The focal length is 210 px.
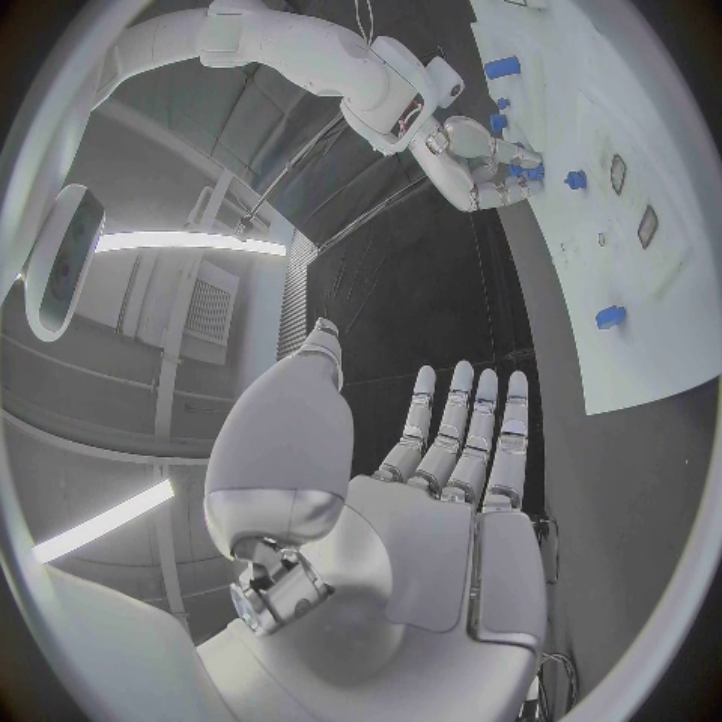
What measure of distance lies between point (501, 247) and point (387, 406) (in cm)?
81.8

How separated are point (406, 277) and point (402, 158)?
646 millimetres

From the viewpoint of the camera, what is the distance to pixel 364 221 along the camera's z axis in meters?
1.337

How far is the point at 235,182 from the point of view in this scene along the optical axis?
2.066 m

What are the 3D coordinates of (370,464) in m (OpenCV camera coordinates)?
(0.039, 0.462, 1.110)

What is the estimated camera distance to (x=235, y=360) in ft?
7.214

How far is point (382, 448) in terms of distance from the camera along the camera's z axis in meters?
1.068

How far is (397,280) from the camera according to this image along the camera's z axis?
1.091 m

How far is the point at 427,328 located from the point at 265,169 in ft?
4.248

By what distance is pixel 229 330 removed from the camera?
2.200 metres

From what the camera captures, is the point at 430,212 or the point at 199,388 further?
the point at 199,388

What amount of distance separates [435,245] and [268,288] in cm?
193.1

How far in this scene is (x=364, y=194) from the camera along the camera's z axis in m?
1.275

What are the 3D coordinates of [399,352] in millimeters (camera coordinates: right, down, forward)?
(184, -40, 1051)

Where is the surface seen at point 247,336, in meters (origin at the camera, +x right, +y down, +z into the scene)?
(-1.372, -0.248, 2.189)

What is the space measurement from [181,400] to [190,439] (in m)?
0.376

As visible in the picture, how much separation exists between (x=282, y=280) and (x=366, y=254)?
4.206 ft

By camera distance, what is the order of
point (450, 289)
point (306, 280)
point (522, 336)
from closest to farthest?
point (522, 336)
point (450, 289)
point (306, 280)

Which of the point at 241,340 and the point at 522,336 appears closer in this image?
the point at 522,336

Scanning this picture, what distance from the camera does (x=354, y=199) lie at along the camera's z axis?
130.7 centimetres

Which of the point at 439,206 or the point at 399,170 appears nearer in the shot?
the point at 439,206

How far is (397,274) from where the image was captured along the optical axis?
43.07 inches

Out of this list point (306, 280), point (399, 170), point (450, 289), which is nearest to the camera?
point (450, 289)
